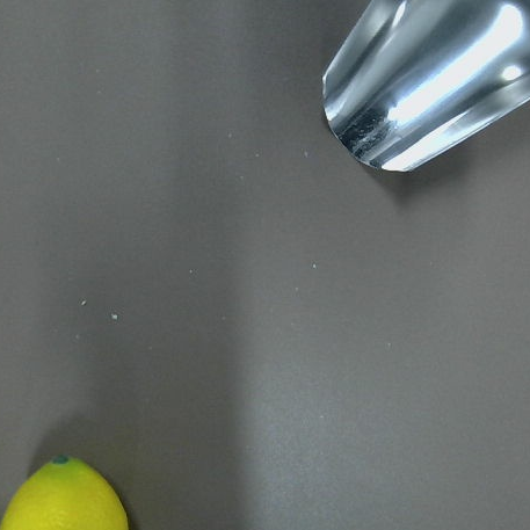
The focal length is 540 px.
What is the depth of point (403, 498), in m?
0.32
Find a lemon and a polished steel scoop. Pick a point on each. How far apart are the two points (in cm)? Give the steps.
Lemon: pixel (66, 500), depth: about 27.3 cm
Polished steel scoop: pixel (440, 57), depth: about 27.6 cm
Difference in the image plane: about 29.7 cm
Depth difference = 27.6 - 27.3 = 0.3 cm
Straight-line distance = sqrt(difference in the image plane^2 + depth difference^2) = sqrt(29.7^2 + 0.3^2) = 29.7 cm
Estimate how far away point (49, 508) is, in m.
0.27
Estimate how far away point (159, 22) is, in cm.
30.2
